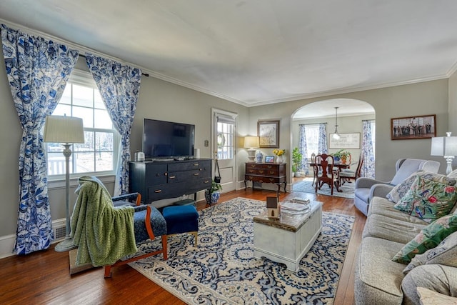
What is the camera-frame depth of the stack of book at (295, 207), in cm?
244.5
